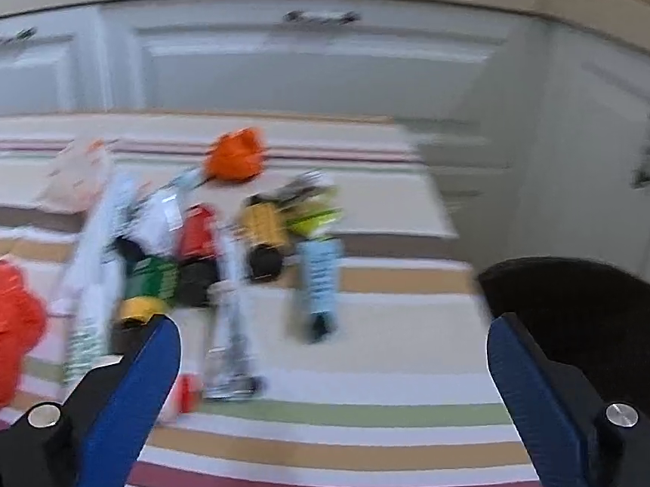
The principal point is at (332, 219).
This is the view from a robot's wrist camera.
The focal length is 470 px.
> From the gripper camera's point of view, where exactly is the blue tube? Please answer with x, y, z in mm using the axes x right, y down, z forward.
(-8, 40, 241)
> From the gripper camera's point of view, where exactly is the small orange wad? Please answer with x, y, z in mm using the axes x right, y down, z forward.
(-74, -32, 342)
